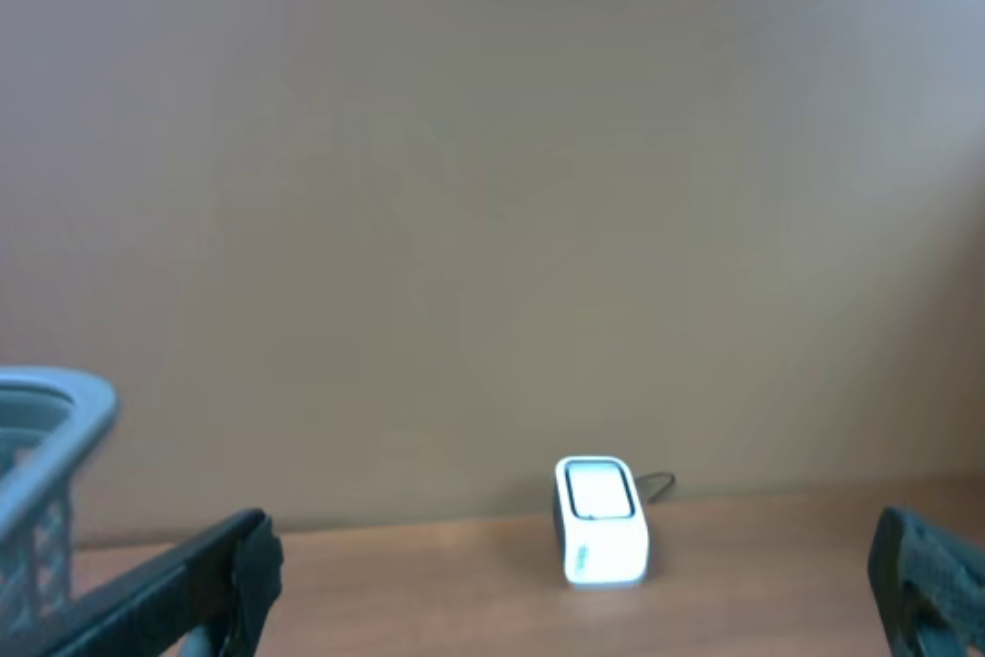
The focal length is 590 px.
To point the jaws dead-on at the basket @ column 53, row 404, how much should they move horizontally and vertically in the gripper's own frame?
To line the gripper up with the basket @ column 53, row 404 in its own frame, it should move 27.9 centimeters left and 10.1 centimeters down.
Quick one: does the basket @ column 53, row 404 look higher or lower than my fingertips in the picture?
In the picture, the basket @ column 53, row 404 appears higher than the fingertips.
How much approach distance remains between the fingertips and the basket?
The gripper's remaining advance to be level with the basket is 19.2 centimeters.
